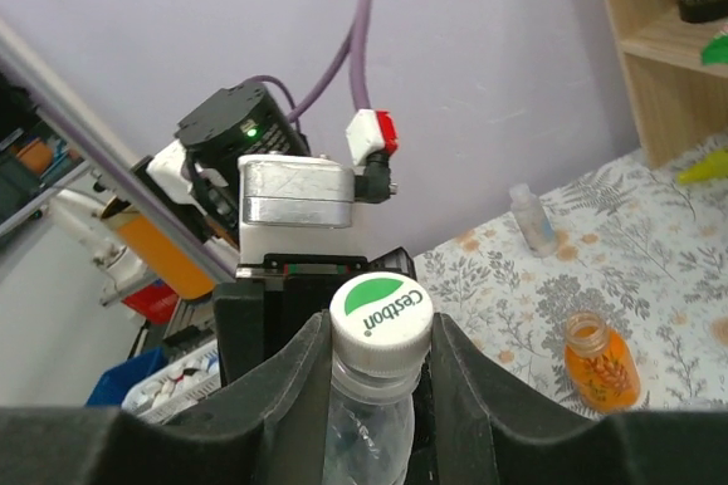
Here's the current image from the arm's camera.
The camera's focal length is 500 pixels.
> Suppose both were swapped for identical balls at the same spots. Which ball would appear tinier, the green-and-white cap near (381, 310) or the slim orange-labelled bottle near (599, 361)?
the slim orange-labelled bottle
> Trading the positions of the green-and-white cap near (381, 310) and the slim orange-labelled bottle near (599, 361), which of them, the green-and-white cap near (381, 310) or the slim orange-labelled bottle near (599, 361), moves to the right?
the green-and-white cap
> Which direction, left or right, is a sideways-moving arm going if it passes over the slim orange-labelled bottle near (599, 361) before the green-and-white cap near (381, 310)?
left
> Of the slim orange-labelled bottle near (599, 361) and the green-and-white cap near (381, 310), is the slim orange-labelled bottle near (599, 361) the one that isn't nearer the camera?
yes
